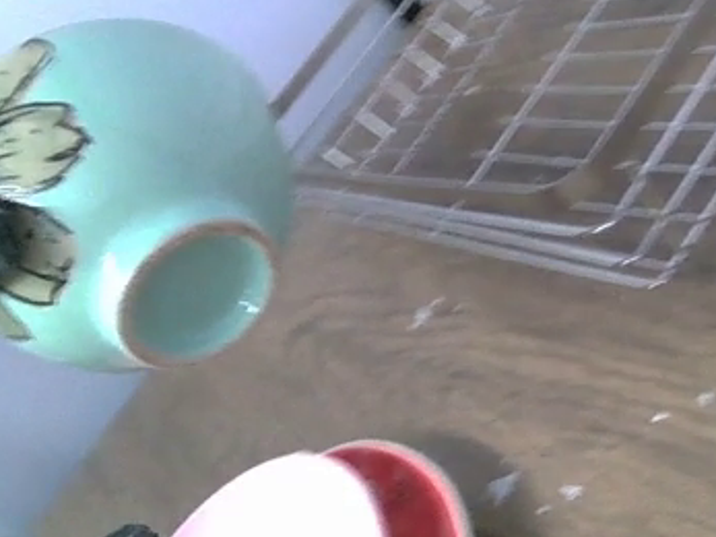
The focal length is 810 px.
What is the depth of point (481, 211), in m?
0.570
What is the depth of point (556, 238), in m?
0.498
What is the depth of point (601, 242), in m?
0.466
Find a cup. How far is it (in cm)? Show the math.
Location: (126, 135)
Opposite edges: (58, 30), (171, 365)
Apparent size = sqrt((171 - 58)^2 + (365 - 30)^2) = 354 px
Physical size: about 10.0 cm
Distance from the camera = focal length * physical size / apparent size = 810 * 10.0 / 354 = 22.9 cm
